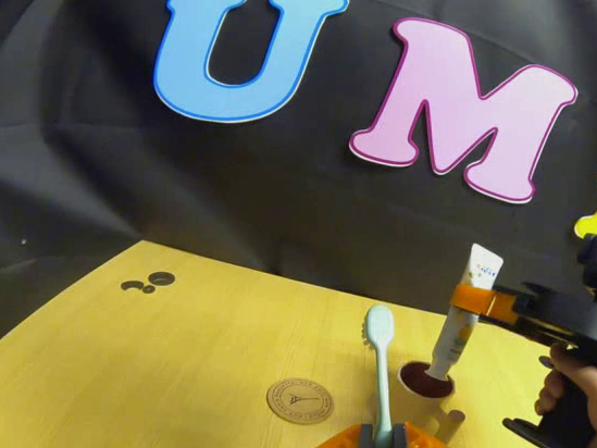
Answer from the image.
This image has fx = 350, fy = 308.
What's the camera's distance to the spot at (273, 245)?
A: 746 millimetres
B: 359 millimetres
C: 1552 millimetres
A
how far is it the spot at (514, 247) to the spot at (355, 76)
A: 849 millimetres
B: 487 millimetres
B
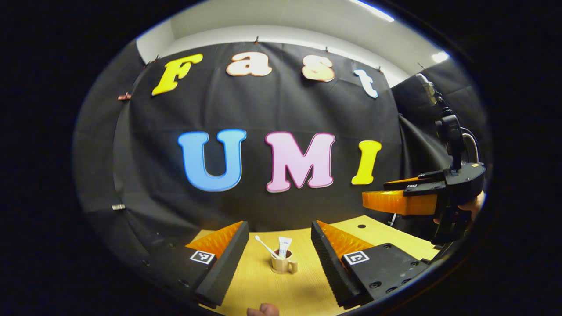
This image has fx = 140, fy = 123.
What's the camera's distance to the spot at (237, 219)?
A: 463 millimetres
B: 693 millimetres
B
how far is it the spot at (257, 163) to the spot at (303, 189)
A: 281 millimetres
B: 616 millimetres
A
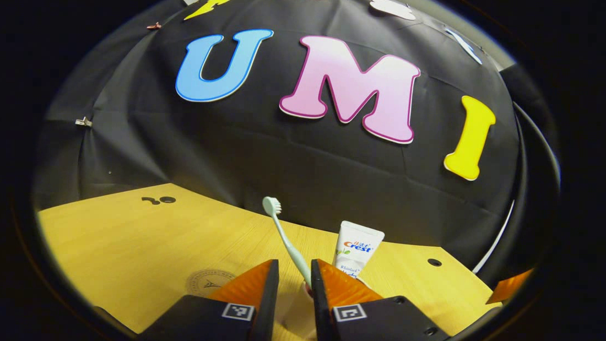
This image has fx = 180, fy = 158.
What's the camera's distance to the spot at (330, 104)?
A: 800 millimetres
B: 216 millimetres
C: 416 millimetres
C
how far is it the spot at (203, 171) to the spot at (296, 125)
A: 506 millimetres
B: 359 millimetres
B
